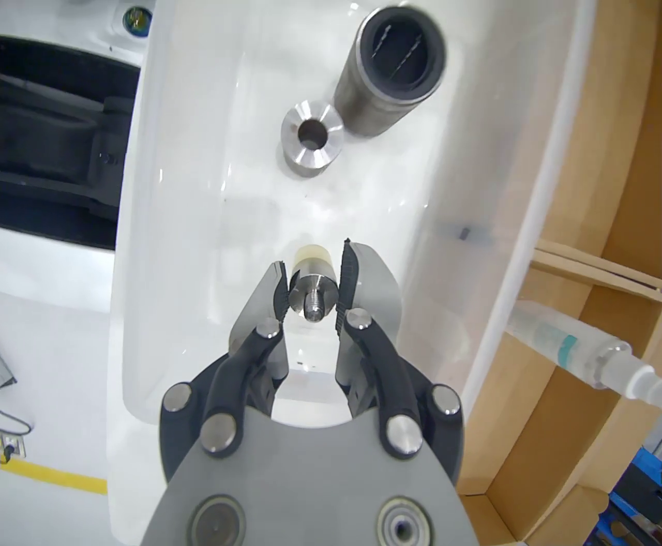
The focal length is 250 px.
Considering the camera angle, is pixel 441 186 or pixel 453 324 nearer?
pixel 453 324

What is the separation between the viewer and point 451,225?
0.18 m

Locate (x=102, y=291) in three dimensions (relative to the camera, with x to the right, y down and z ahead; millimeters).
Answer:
(-413, 53, 443)

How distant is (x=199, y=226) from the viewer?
0.595ft

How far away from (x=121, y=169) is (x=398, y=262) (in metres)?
0.56

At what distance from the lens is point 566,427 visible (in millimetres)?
242

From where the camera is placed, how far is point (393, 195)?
0.675 feet

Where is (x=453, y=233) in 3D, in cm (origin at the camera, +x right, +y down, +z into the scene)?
(9.4, -2.1, 17.6)

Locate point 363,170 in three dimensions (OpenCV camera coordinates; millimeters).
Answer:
(32, -75, 199)

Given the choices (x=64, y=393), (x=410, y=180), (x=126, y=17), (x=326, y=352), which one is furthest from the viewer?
(x=64, y=393)

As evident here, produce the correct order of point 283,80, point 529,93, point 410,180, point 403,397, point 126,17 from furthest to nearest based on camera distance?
point 126,17, point 410,180, point 283,80, point 529,93, point 403,397

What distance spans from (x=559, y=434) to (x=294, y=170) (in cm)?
39.5

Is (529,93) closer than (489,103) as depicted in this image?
Yes

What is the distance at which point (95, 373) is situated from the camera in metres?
0.76

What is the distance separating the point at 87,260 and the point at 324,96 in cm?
49.3

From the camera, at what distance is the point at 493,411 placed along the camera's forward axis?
0.893 ft

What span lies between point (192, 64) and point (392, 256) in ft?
0.63

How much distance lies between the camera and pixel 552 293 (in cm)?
24.1

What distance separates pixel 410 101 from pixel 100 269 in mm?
545

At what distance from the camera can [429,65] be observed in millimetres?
126

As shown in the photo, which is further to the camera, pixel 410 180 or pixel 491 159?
pixel 410 180

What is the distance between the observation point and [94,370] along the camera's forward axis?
0.75 m

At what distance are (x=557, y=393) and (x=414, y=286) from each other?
0.23m
